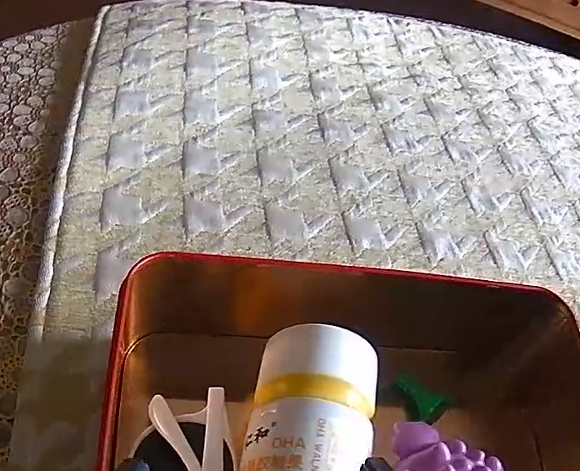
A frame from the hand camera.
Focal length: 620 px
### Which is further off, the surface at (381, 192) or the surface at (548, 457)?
the surface at (381, 192)

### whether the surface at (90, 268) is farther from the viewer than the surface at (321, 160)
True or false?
false

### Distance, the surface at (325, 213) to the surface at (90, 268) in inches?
5.1 inches

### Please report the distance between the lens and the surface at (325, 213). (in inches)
13.4 inches

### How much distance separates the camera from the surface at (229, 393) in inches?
10.1 inches

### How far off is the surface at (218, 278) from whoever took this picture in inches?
9.1 inches

